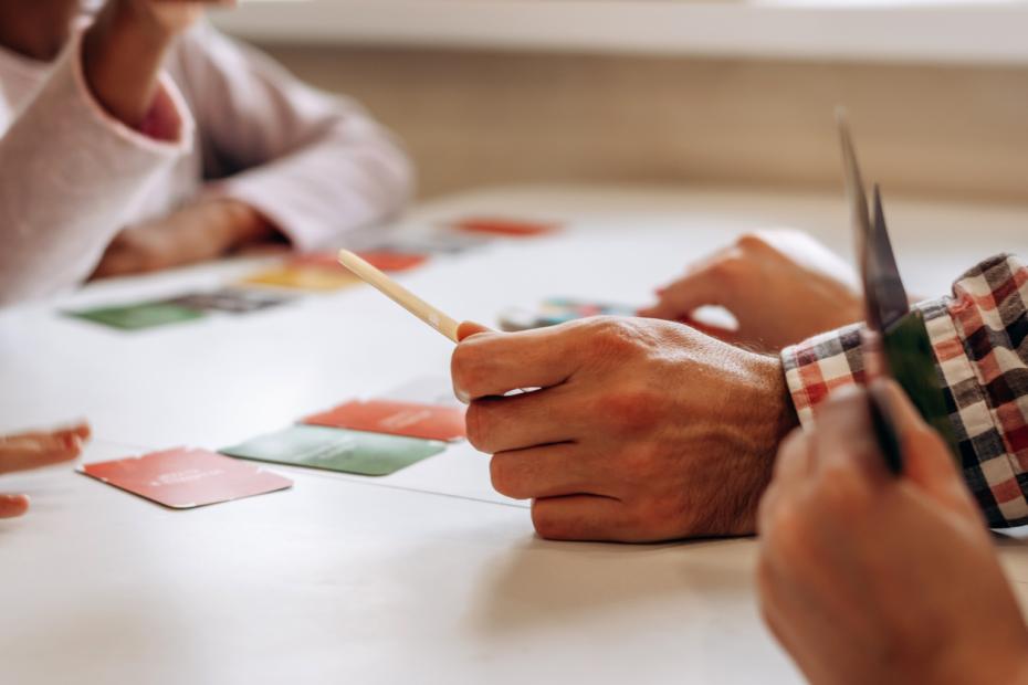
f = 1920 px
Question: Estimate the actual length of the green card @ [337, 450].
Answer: 93 millimetres

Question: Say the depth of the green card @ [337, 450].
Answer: 813 millimetres

